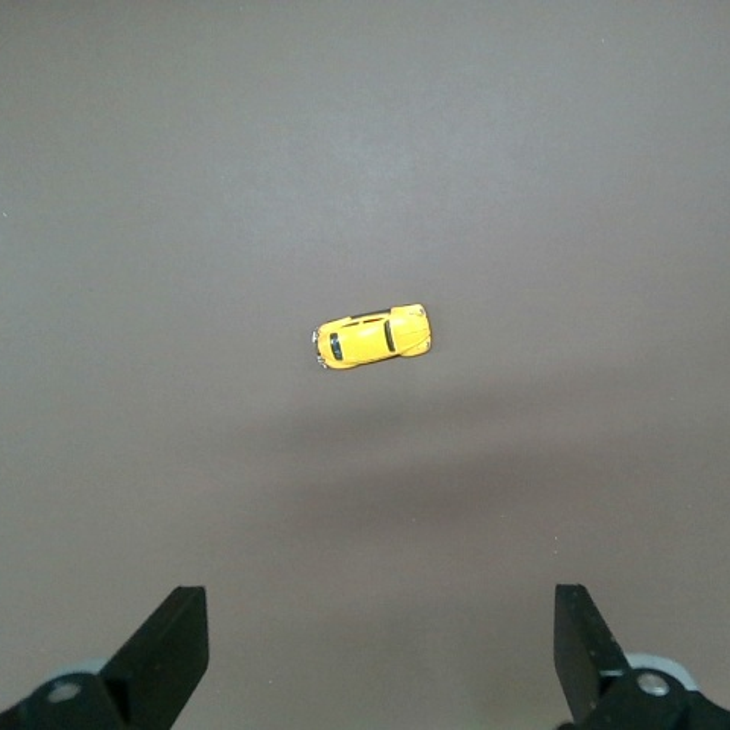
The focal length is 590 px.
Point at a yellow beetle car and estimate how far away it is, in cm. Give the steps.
Location: (370, 336)
Edges: (317, 348), (429, 327)
Apparent span = √((429 − 317)² + (348 − 327)²) = 114 px
Physical span ≈ 10.7 cm
Depth = focal length × physical span / apparent span = 590 × 10.7 / 114 = 55.4 cm
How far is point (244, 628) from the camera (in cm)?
62.1
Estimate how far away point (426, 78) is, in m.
0.527
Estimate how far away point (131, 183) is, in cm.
53.6
